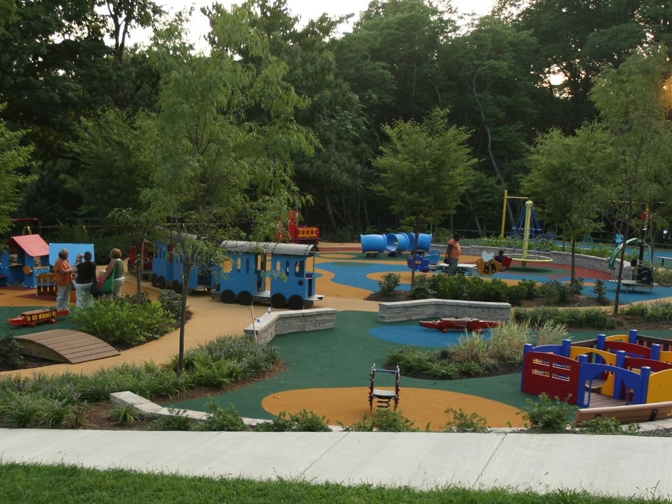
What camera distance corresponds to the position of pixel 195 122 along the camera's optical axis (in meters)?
13.6

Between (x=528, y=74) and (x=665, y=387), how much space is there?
50764 millimetres

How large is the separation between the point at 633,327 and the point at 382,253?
21219 millimetres

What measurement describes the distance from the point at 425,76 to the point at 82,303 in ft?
143

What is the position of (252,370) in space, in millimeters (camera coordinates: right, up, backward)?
(-1442, -2042, -14528)

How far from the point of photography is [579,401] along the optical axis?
525 inches

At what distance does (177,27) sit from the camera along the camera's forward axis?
1355 centimetres

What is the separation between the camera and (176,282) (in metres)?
25.6

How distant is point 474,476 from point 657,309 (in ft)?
55.4

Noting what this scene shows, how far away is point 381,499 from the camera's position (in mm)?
6925

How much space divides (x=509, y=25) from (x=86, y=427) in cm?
5740

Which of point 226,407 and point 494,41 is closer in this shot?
point 226,407

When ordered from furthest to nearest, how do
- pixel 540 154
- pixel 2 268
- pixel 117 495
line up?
pixel 540 154
pixel 2 268
pixel 117 495

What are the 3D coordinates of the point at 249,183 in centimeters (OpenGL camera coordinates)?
(-146, 114, -1422)

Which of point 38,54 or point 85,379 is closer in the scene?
point 85,379

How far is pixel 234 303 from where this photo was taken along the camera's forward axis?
76.4ft

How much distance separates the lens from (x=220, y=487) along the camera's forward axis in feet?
23.8

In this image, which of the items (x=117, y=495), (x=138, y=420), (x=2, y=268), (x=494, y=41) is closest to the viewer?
(x=117, y=495)

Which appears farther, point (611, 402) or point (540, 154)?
point (540, 154)

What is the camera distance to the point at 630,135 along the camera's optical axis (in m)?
23.8

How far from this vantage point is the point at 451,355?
1654 cm

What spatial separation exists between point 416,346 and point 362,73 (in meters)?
39.8

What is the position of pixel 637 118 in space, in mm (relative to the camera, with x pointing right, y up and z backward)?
(7495, 3329, -23546)
